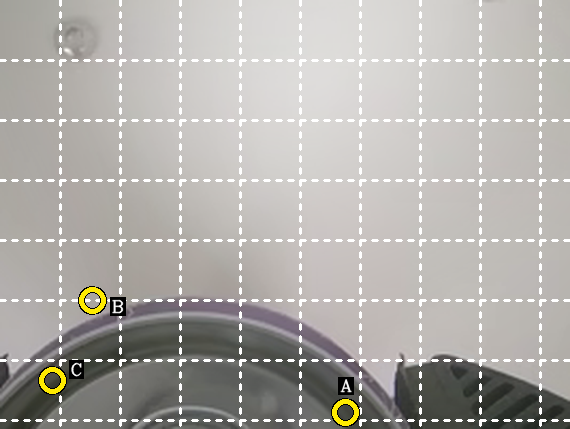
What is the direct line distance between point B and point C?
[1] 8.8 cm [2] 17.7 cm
2
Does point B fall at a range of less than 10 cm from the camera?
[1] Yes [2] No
2
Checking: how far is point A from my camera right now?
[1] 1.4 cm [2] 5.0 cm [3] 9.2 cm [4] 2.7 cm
3
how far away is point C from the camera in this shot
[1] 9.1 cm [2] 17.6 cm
1
